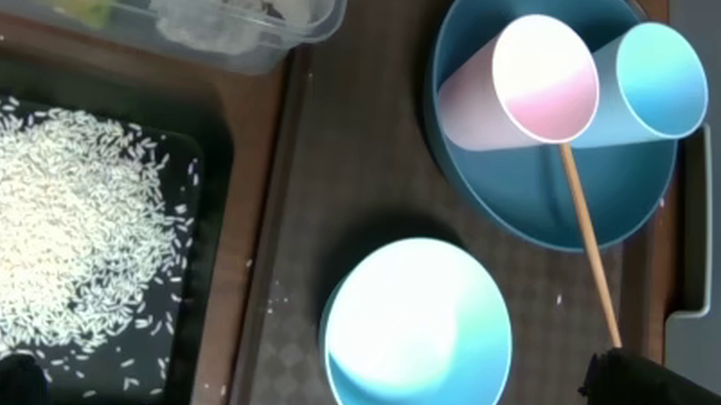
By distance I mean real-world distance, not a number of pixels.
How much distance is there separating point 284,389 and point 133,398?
0.285 ft

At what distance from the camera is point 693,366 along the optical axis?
1.485ft

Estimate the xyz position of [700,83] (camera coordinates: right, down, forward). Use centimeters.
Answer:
(21.9, -7.7, 39.0)

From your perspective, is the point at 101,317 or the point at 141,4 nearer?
the point at 141,4

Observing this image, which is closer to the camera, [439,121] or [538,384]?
[439,121]

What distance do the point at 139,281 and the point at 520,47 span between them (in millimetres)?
270

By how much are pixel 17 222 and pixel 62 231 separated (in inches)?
0.92

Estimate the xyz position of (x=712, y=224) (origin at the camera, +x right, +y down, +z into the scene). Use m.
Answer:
(0.262, 0.016, 0.456)

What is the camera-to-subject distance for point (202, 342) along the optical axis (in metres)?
0.328

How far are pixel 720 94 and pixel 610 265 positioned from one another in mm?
158

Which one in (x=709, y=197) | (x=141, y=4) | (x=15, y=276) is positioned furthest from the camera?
(x=709, y=197)

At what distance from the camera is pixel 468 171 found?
41.7 centimetres

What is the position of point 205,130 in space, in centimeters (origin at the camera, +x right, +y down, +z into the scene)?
(-9.5, -4.4, 34.9)

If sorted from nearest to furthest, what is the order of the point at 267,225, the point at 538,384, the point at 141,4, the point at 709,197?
1. the point at 141,4
2. the point at 267,225
3. the point at 538,384
4. the point at 709,197

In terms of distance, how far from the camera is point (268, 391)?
348mm

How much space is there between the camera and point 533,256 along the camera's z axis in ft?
1.421

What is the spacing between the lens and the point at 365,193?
0.387 meters

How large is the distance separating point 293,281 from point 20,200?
0.163m

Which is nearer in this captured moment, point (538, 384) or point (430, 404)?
point (430, 404)

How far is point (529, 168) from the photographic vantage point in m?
0.437

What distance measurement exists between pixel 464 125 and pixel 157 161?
0.192 m

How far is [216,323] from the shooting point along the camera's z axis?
0.342 meters

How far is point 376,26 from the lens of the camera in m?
0.405
